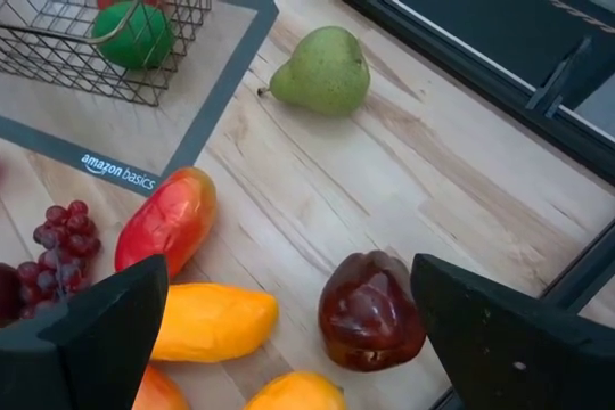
Prompt: What is the two-direction offset between the gripper axis and the dark red pepper at (372, 330)? Measure in centimetres. Reply in plain English.
Response: Needs 6.4 cm to the right and 10.2 cm down to point at the dark red pepper at (372, 330).

Prompt: How much more must the gripper move forward for its fingers to be level with the red fruit at (76, 208)? Measure in centimetres. Answer in a sentence.
Response: The red fruit at (76, 208) is 22.4 cm ahead.

Prompt: From the wrist camera view, is the red fruit at (76, 208) on the gripper's left side? True or false?
Response: True

